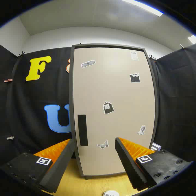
Operator: Depth to the shoe cabinet at (113,109), please. (in mm) A rough figure will do. Just the number.
Robot: 314
Operator: What's the z-distance of the black vertical handle at (82,130) from the camera (mm)? A rough figure will do. Just the number.
Robot: 295
Operator: If I'm looking through this camera, how far away is the spot at (125,78) (mm)? A rough figure will do. Just the number.
Robot: 325
Operator: How far from the camera would you say the spot at (109,154) is (mm)? A rough figure will do. Just the number.
Robot: 297
Operator: What distance is the spot at (102,50) from the camera at (mm)? A rough figure will do. Just the number.
Robot: 323
Operator: What depth does the camera see the spot at (129,87) at (mm)? A rough figure will do. Just the number.
Robot: 324
Operator: Check whether the distance from the camera to the spot at (99,93) exceeds 100 millimeters.
Robot: yes
